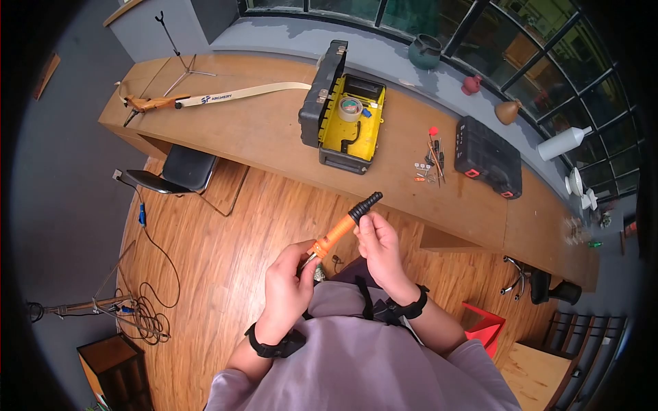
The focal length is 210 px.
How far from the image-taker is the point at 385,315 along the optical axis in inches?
14.13

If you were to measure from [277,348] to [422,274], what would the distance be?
151.8cm

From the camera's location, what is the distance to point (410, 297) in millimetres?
319

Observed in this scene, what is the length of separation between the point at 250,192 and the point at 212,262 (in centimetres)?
61.5

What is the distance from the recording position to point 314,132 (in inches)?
20.12

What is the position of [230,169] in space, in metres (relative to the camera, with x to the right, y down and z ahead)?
(-0.794, -0.328, 1.499)

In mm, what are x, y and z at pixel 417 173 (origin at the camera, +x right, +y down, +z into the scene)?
(339, -149, 770)

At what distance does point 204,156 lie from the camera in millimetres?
1064

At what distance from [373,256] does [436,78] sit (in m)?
0.932

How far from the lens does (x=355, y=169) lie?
0.712 m

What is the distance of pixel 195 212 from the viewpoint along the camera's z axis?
142.9 cm

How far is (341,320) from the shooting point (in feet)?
1.175

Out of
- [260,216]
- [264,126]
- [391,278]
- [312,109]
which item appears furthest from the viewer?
[260,216]

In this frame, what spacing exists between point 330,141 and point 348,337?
26.02 inches

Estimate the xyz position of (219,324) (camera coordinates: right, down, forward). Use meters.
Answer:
(-0.858, 0.872, 1.285)

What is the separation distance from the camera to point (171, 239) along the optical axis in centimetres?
136.0

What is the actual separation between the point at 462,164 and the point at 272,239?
1272mm

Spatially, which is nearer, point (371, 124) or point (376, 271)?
point (376, 271)

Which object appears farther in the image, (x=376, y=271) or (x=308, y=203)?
(x=308, y=203)

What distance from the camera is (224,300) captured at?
134.1 cm

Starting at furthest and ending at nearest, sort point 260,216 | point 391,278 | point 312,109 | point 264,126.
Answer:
point 260,216, point 264,126, point 312,109, point 391,278

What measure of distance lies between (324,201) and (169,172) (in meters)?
1.106

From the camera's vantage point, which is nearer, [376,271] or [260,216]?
[376,271]
